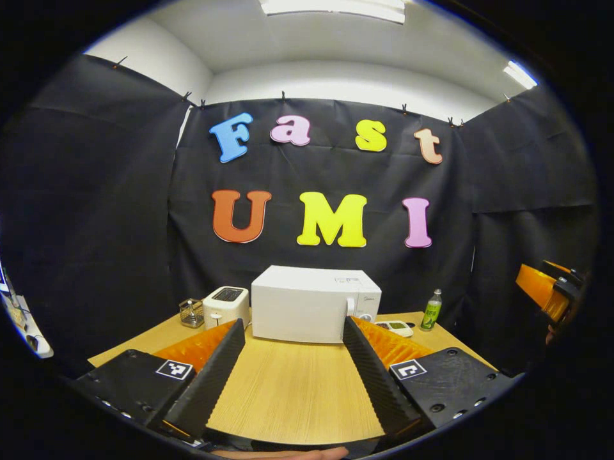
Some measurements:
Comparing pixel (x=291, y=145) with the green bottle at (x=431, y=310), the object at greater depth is pixel (x=291, y=145).
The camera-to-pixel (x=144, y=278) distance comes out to 765 mm.
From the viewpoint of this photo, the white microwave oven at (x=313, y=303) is 564 mm away.
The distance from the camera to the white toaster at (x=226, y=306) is 540 mm.
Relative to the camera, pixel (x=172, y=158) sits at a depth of 928 mm.
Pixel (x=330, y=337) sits 558 mm from the camera.
